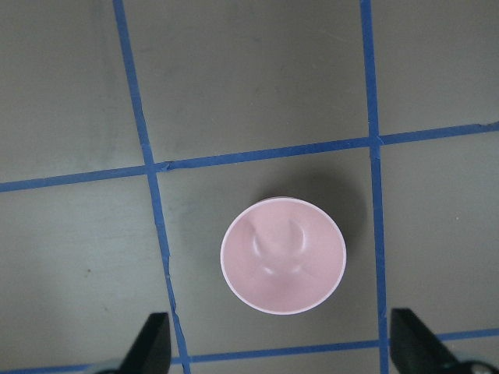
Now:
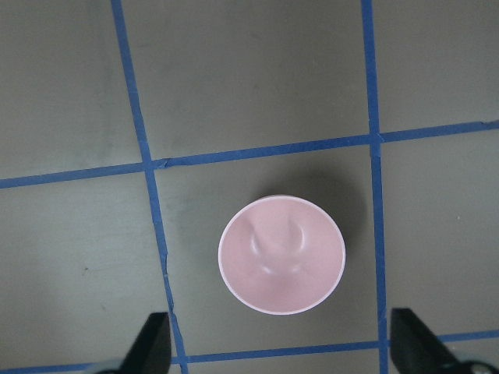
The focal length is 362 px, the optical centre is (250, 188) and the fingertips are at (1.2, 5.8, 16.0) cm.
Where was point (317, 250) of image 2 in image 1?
[318, 251]
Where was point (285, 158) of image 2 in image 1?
[286, 160]
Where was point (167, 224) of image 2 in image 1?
[169, 226]
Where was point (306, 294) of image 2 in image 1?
[307, 294]
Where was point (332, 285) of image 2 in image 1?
[333, 285]
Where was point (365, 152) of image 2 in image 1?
[365, 154]
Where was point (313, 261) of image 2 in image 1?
[314, 261]
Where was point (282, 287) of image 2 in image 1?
[283, 287]
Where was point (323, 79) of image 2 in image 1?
[323, 82]
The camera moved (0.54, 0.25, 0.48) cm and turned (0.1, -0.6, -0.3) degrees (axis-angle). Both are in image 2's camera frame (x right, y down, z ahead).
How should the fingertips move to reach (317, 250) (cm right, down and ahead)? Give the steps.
In image 1: (318, 251)
Lens distortion: small
With the camera's turn undone = (318, 251) rotated by (-0.1, 0.6, 0.3) degrees = (322, 252)
Parallax in x = 322 − 317 = 5 px, too small to triangulate
Depth ≈ 35.4 cm
Right of the camera = (x − centre x) × depth ÷ focal length = (317 − 250) × 35.4 ÷ 362 = 6.6 cm
Down from the camera = (y − centre y) × depth ÷ focal length = (250 − 188) × 35.4 ÷ 362 = 6.1 cm
From the fingertips = (right, down, depth) − fingertips = (6.6, 6.1, 35.4) − (1.2, 5.8, 16.0) = (5.4, 0.3, 19.4) cm
Between the fingers? no
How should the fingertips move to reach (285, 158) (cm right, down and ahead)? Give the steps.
In image 1: (286, 160)
Lens distortion: small
With the camera's turn undone = (286, 160) rotated by (-0.1, 0.6, 0.3) degrees = (290, 161)
Parallax in x = 290 − 285 = 5 px, too small to triangulate
Depth ≈ 35.1 cm
Right of the camera = (x − centre x) × depth ÷ focal length = (285 − 250) × 35.1 ÷ 362 = 3.4 cm
Down from the camera = (y − centre y) × depth ÷ focal length = (158 − 188) × 35.1 ÷ 362 = -2.9 cm
From the fingertips = (right, down, depth) − fingertips = (3.4, -2.9, 35.1) − (1.2, 5.8, 16.0) = (2.2, -8.7, 19.1) cm
Between the fingers? no
